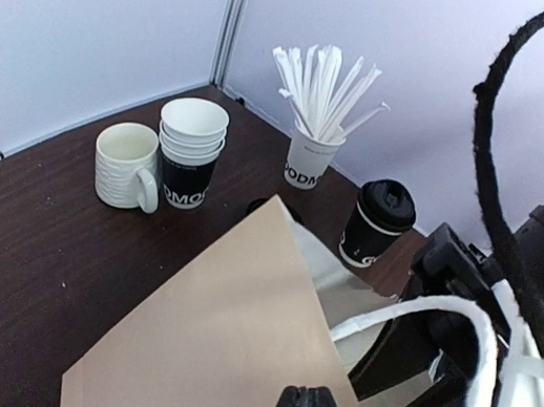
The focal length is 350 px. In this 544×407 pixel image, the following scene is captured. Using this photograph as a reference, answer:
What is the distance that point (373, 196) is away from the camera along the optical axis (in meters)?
0.452

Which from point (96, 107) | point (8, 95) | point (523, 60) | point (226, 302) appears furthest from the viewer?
point (96, 107)

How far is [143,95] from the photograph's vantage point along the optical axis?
71.6 cm

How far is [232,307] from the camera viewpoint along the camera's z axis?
5.59 inches

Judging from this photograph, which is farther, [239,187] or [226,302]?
[239,187]

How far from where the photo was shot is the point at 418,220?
2.250 ft

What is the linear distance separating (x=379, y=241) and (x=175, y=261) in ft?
0.905

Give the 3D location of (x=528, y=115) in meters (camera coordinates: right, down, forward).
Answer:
(0.422, -0.153, 0.467)

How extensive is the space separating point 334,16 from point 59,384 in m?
0.723

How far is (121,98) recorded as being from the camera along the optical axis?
2.202 ft

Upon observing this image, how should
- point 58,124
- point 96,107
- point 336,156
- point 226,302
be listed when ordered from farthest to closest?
point 336,156, point 96,107, point 58,124, point 226,302

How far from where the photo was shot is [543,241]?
0.104 meters

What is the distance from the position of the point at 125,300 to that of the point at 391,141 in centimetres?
54.2

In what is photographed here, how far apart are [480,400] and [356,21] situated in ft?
2.180

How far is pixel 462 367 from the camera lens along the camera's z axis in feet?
0.351

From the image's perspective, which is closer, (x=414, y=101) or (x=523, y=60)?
(x=523, y=60)

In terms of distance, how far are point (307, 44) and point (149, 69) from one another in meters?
0.333

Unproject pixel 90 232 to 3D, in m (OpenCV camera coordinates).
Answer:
(-0.249, 0.037, 0.441)

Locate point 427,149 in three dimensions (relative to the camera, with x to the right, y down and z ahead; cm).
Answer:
(29.1, -10.4, 61.3)

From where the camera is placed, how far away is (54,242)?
412 millimetres

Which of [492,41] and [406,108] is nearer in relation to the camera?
[492,41]

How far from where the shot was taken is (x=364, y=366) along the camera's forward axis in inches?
5.28

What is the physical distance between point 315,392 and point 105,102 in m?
0.709
